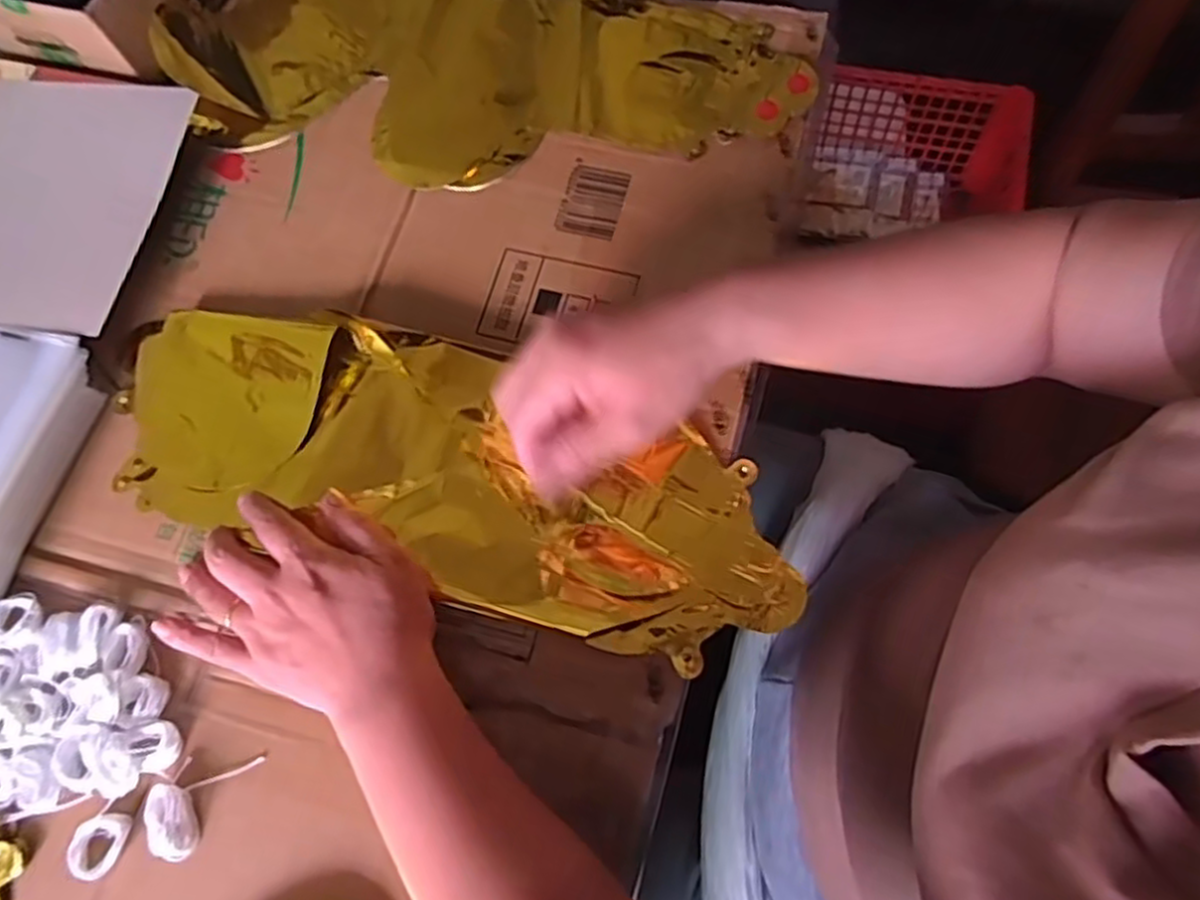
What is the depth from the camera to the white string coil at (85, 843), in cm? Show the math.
Edge pixels: (112, 812), (82, 881)
Physical size parallel to the image plane: about 3.7 cm
Apparent size = sqrt((112 - 82)^2 + (881 - 812)^2) = 75 px
Focal length: about 740 px
Depth = focal length * physical size / apparent size = 740 * 3.7 / 75 = 36.5 cm
